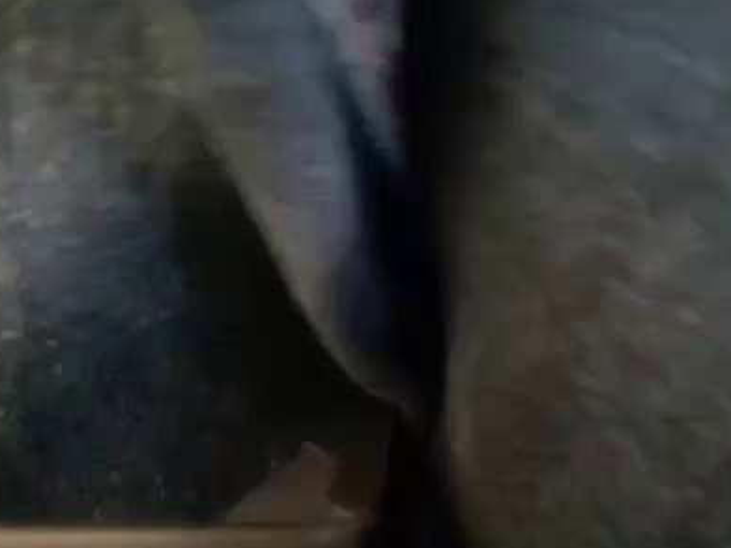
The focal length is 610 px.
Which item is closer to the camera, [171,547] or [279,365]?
[171,547]

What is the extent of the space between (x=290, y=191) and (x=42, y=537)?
65mm

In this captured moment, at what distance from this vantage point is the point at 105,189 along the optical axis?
10.6 centimetres

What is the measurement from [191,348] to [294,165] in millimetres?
42

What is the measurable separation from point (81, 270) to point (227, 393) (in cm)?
3.4

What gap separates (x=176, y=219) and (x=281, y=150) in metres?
0.028

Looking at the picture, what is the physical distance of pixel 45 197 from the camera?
4.11 inches

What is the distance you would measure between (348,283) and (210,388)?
38mm

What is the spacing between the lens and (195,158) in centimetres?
10.5

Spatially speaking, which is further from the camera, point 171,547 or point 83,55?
point 83,55

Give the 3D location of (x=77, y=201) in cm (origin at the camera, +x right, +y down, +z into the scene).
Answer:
(-5.0, -1.3, 10.6)

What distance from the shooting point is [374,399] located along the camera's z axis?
0.090m

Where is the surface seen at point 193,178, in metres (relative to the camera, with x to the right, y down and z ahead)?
(-0.030, -0.016, 0.106)

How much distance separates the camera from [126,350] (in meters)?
0.111

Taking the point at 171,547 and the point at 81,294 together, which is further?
the point at 81,294

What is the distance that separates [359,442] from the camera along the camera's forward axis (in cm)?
7.5

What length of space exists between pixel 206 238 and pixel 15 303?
3.6 centimetres

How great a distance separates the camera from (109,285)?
10.9 cm

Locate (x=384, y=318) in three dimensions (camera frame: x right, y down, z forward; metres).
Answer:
(0.003, 0.007, 0.095)

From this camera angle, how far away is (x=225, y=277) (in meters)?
0.109

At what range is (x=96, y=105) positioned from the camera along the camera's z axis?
10.2cm
